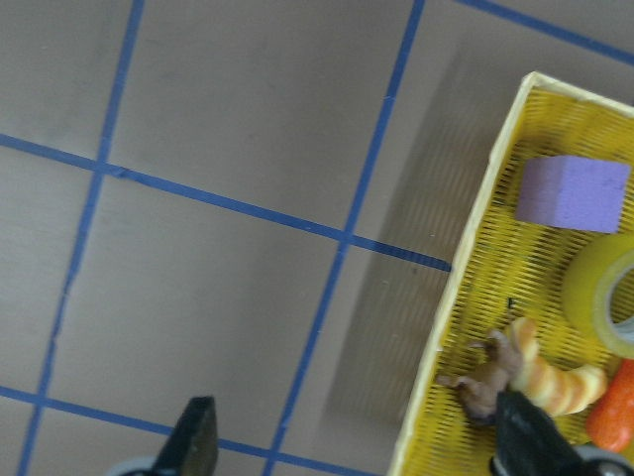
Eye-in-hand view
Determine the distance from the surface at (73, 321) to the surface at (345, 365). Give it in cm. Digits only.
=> 26.7
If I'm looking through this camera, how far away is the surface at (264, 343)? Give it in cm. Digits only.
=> 45.6
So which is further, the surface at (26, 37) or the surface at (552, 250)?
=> surface at (552, 250)
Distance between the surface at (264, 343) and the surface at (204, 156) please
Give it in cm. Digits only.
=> 19.0
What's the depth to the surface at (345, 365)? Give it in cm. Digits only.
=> 46.5
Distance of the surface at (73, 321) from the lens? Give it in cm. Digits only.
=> 43.9
